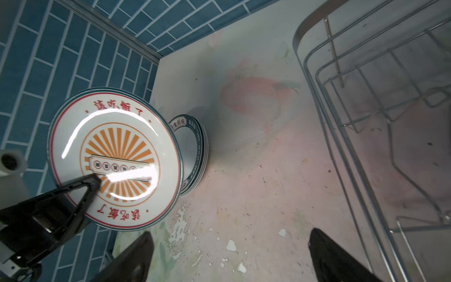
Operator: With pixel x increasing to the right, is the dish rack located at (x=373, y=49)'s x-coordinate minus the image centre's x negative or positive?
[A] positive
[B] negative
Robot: [A]
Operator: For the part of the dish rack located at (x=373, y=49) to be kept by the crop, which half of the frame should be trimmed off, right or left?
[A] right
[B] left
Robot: [B]
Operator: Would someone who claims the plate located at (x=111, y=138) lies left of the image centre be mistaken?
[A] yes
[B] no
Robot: [B]
